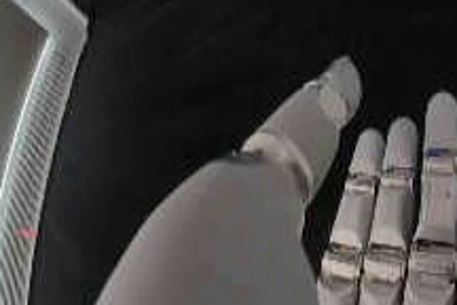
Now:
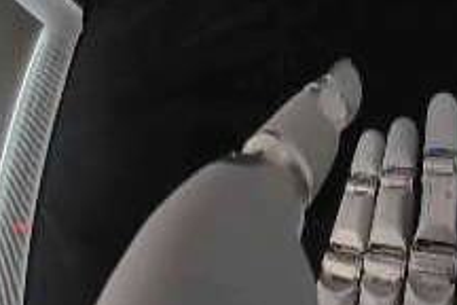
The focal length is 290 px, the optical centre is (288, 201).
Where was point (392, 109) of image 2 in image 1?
[392, 108]
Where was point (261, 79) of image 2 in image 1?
[262, 85]
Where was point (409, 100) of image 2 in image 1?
[409, 100]
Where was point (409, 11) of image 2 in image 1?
[406, 18]
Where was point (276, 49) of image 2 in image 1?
[277, 57]
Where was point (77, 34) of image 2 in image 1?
[82, 44]
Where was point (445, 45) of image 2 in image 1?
[441, 50]
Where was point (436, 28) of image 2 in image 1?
[433, 34]
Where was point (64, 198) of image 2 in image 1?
[68, 203]
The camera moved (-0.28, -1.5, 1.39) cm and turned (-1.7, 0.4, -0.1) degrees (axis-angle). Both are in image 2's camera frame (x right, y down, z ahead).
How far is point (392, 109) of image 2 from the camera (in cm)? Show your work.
In image 1: (392, 108)
Lens distortion: too large to triangulate
Depth ≈ 59.5 cm
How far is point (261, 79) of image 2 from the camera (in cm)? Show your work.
In image 1: (262, 85)
Lens distortion: too large to triangulate
Depth ≈ 76.3 cm
